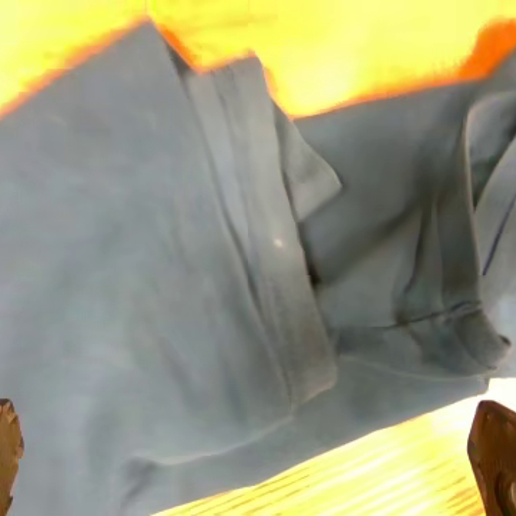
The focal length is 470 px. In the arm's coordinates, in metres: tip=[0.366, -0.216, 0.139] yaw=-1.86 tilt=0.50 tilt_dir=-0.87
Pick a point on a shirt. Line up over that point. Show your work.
Shirt: at (149, 303)
Spot straight below the gripper: (161, 312)
Gap right in the image ~ -0.006 m
Gap up in the image ~ 0.006 m
Image right, in the arm's axes = (cos(yaw), sin(yaw)) = (cos(-1.86), sin(-1.86)) = (-0.285, -0.958)
Image up, in the arm's axes = (-sin(yaw), cos(yaw)) = (0.958, -0.285)
Move = gap right * image right + gap up * image up = -0.006 * (-0.285, -0.958) + 0.006 * (0.958, -0.285) = (0.007, 0.004) m
New position = tip + move = (0.366, -0.216) + (0.007, 0.004) = (0.373, -0.212) m
Length of the move = sqrt(0.007**2 + 0.004**2) = 0.008 m
Lined up to begin with (within 0.02 m)? 0.008 < 0.02, so yes
